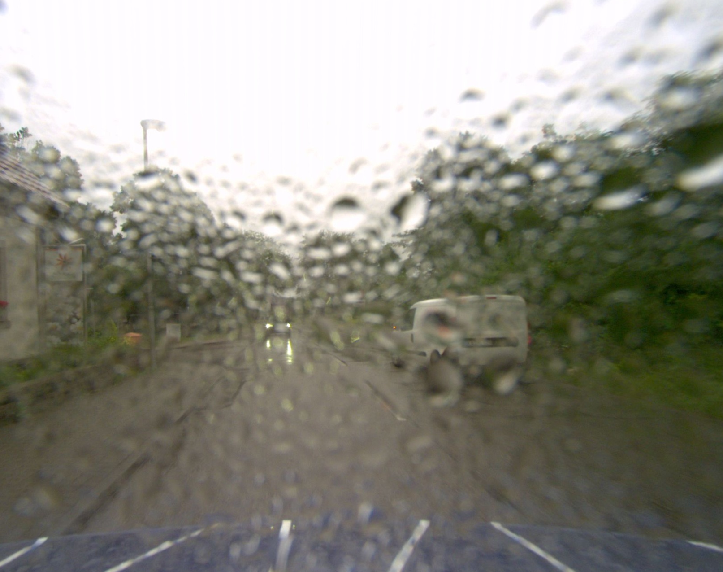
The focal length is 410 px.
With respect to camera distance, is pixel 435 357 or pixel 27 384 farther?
pixel 435 357

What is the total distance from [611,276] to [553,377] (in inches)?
89.5

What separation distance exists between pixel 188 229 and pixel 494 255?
26.1m

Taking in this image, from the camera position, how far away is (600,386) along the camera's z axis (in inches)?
326

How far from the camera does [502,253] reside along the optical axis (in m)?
16.7

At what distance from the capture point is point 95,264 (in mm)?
27082

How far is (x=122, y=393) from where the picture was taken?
731 cm

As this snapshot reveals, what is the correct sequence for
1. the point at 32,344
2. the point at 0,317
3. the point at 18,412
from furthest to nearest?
the point at 32,344, the point at 0,317, the point at 18,412

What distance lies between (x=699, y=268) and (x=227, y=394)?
343 inches

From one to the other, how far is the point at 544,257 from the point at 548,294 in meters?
2.20

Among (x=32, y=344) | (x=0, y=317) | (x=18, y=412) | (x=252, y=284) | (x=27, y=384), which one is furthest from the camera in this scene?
(x=252, y=284)

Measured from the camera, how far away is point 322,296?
58.5 m

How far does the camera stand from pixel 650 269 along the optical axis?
8934 millimetres

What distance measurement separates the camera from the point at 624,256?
10393mm

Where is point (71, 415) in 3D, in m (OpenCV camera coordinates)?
(-4.53, 2.01, 5.52)

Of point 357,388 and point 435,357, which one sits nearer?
point 357,388

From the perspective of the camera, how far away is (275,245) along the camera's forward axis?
74404 millimetres

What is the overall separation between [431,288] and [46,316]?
15513 millimetres

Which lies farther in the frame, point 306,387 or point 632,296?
point 632,296

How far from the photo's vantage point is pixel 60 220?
911 cm

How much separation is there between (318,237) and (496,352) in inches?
2071

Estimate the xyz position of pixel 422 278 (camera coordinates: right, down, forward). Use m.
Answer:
(2.86, -0.33, 21.88)

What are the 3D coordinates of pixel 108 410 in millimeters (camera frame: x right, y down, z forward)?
(-4173, 2037, 5953)
